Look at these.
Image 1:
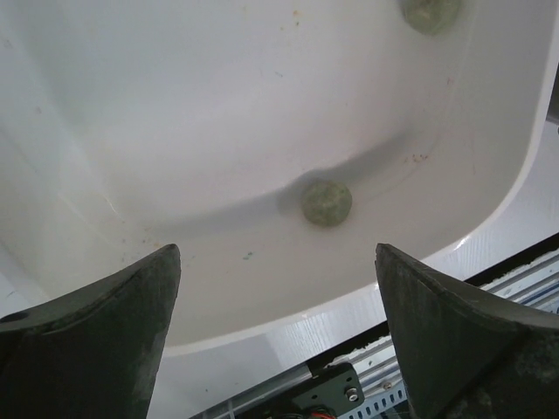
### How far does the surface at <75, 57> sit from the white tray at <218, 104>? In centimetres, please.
7.8 cm

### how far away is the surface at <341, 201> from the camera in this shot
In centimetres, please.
23.7 cm

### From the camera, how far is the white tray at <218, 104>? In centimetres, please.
20.8 cm

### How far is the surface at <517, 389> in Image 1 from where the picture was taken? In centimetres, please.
6.3 cm

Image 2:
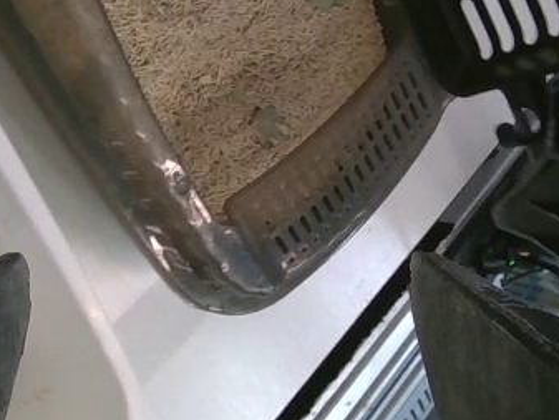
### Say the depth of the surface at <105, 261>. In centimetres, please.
36.1 cm

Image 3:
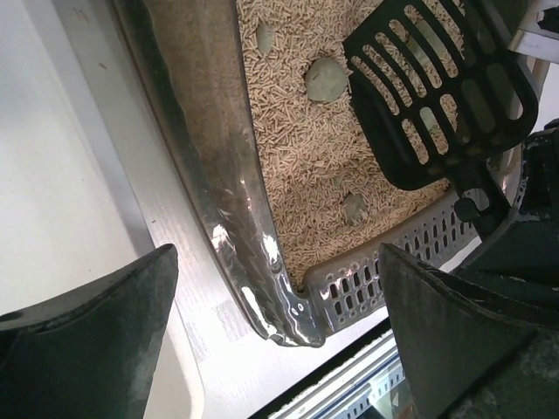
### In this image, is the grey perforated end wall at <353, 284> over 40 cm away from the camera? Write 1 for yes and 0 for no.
0

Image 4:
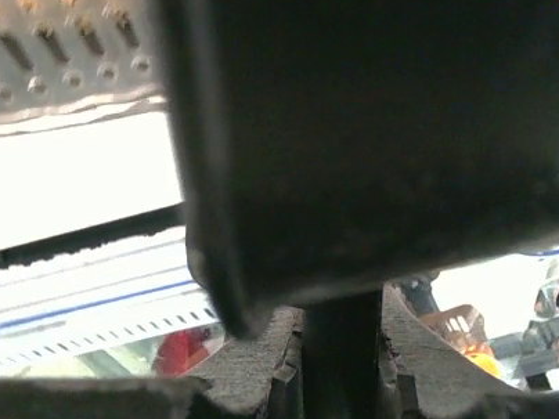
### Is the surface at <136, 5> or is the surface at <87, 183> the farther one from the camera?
The surface at <87, 183>

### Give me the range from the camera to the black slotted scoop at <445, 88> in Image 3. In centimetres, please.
20.0 cm

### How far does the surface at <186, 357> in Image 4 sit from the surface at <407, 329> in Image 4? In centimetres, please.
42.0 cm

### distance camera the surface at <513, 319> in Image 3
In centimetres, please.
6.7 cm

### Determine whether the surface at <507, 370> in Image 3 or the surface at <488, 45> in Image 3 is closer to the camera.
The surface at <507, 370> in Image 3

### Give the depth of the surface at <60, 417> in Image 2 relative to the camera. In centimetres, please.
32.7 cm

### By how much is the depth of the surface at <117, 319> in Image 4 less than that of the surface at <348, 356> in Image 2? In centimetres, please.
9.5 cm

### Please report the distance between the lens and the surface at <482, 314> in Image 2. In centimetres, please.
11.0 cm

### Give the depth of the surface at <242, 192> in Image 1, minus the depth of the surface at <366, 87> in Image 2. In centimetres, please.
-15.1 cm

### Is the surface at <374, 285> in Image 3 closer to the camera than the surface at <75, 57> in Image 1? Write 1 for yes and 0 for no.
0

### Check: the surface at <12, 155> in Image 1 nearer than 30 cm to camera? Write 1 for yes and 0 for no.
1

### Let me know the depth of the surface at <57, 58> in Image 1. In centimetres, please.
17.5 cm

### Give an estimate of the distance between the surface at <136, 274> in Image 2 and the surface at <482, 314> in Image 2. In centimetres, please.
29.3 cm

